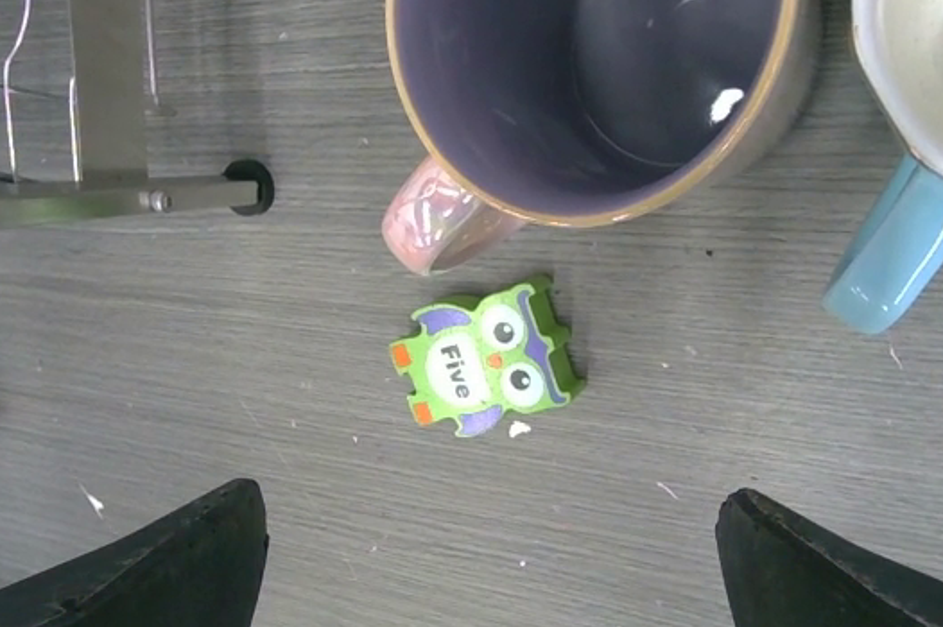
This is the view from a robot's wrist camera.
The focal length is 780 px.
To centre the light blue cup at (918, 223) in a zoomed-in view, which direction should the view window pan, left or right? right
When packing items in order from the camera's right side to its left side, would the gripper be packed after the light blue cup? yes
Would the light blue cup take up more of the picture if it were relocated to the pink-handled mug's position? no
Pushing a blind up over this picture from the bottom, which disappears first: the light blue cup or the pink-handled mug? the light blue cup
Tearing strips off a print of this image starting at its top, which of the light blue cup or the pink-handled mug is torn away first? the pink-handled mug
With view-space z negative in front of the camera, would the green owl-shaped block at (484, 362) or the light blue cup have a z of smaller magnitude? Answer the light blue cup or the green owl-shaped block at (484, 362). the light blue cup
